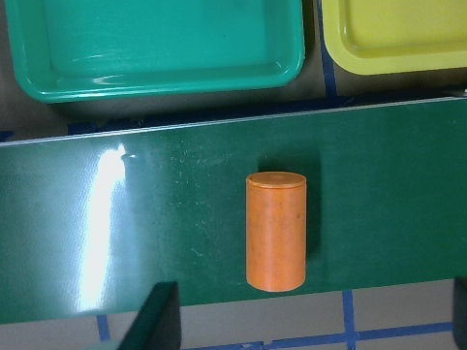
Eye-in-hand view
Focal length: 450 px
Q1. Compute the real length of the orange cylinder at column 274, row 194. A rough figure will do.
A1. I'd say 9 centimeters.

